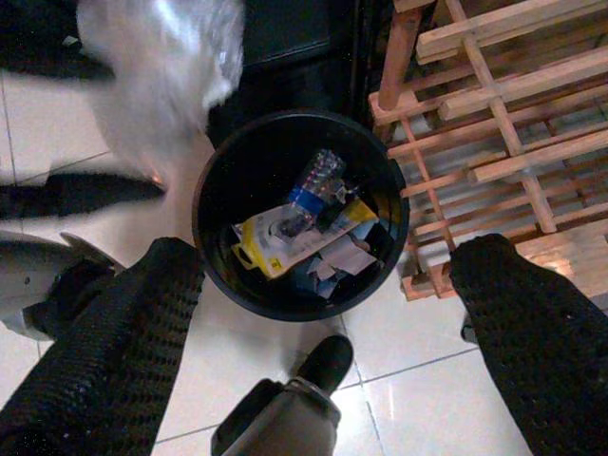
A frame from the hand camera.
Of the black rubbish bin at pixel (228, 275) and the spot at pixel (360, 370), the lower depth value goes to the black rubbish bin at pixel (228, 275).
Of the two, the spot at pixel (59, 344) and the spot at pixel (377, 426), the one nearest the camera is the spot at pixel (59, 344).
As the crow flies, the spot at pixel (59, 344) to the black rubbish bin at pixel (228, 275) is 41.7 cm.
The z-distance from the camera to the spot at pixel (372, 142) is 46.0 cm.
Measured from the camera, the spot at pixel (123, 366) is 6.2 cm away.
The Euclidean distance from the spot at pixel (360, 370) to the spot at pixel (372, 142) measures 37.1 cm.
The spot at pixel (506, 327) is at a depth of 7.8 cm.
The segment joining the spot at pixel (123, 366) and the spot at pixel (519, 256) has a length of 8.2 cm.
